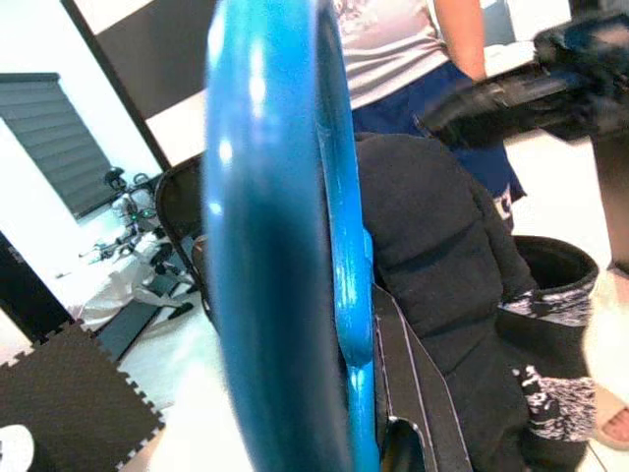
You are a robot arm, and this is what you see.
Operator: What is the distance between the camera and the spot at pixel (x=279, y=284)?
a: 0.075 metres b: 0.036 metres
Robot: a
Operator: What's the depth to the spot at pixel (x=441, y=421)?
a: 0.145 metres b: 0.073 metres
Robot: b
Operator: What's the straight distance from the spot at pixel (x=260, y=259) over to the spot at pixel (x=279, y=284)? (Unit: meters)
Robot: 0.006 metres
Operator: What's the distance from my viewpoint to the spot at pixel (x=264, y=411)?
a: 0.043 metres b: 0.077 metres c: 0.139 metres
Robot: b
Operator: Compute the depth of the spot at pixel (x=271, y=308) in camera coordinates.
a: 0.118 metres b: 0.075 metres
Robot: b
